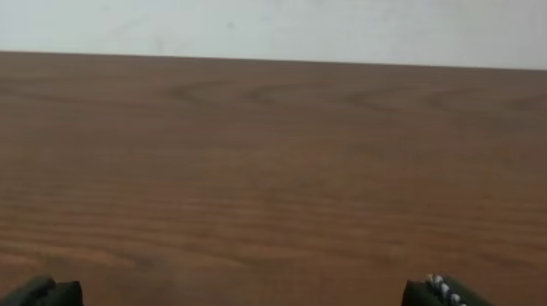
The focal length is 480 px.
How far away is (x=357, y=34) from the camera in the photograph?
0.61 m

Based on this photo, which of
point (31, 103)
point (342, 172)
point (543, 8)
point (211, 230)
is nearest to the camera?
point (211, 230)

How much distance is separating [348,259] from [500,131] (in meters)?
0.27

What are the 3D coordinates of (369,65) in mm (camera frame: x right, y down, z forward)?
(125, -115, 632)

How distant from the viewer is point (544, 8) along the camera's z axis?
618mm

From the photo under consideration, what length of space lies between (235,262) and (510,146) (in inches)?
12.57

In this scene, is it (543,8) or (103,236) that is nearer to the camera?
(103,236)

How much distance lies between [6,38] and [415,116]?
1.633 feet

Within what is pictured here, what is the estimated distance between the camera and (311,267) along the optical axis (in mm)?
329

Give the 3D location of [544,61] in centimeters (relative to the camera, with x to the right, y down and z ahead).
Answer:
(36.5, -12.5, 65.9)

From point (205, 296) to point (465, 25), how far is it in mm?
498

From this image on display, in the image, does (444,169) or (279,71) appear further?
(279,71)

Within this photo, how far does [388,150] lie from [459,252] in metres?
0.13

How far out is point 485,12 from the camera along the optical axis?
61.3cm

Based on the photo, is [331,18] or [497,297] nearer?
[497,297]

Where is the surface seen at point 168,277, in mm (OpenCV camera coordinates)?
(-68, 80, 309)

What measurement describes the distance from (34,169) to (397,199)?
0.30 meters

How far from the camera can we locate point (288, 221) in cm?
36.5

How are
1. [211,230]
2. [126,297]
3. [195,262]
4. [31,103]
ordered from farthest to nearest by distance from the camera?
1. [31,103]
2. [211,230]
3. [195,262]
4. [126,297]

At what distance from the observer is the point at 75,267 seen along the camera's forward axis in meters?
0.31

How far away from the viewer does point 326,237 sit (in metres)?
0.35

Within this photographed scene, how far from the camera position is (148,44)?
0.59 metres

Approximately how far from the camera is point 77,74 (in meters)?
0.54
